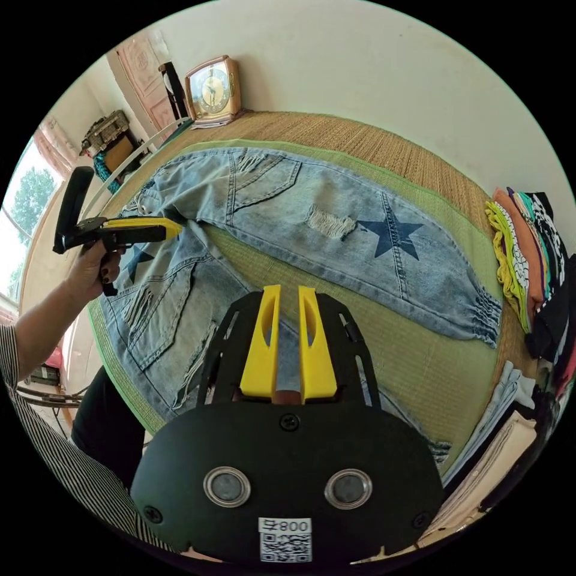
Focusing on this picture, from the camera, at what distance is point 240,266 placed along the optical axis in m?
0.261

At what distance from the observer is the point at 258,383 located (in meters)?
0.062

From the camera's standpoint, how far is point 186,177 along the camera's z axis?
1.204 ft

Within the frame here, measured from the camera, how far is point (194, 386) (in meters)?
0.204

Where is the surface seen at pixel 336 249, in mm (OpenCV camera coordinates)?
(78, -67, 249)

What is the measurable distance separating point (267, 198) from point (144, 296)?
1.009 ft

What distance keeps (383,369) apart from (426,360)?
0.076m

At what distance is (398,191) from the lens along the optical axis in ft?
0.918

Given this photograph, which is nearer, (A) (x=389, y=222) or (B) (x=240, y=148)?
(A) (x=389, y=222)

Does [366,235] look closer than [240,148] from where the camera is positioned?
Yes

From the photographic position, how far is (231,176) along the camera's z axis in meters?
0.334

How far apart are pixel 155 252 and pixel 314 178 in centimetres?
37.3

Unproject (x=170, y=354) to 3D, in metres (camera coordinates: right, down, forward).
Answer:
(-0.185, 0.099, 0.223)

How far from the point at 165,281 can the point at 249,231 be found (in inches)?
7.30

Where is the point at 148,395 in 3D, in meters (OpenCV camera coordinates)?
(-0.239, 0.176, 0.201)

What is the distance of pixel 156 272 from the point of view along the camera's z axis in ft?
0.908

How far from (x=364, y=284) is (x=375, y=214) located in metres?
0.143

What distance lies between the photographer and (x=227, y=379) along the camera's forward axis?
6.2cm

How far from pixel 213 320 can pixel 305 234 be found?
0.636ft

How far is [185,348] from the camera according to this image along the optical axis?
224mm

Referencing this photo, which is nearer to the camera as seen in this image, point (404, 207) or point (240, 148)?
point (404, 207)
